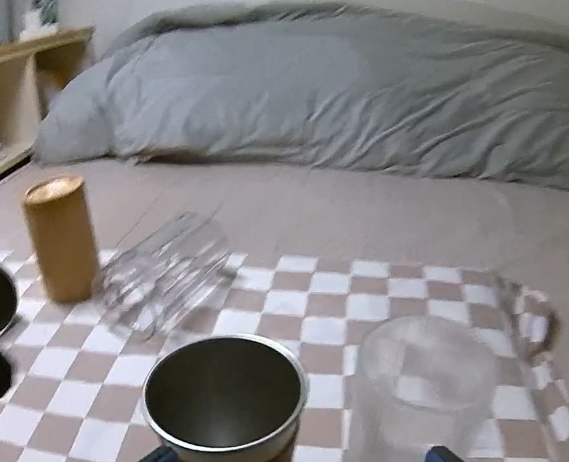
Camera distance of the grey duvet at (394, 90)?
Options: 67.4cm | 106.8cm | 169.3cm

106.8cm

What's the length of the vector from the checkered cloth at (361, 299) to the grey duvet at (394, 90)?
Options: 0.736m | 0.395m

0.736m

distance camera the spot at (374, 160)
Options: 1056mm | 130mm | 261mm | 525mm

1056mm

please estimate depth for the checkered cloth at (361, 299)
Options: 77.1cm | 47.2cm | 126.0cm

47.2cm

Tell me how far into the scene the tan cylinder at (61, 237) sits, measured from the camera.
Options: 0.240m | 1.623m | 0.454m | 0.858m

0.454m

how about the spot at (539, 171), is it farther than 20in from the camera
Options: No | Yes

Yes

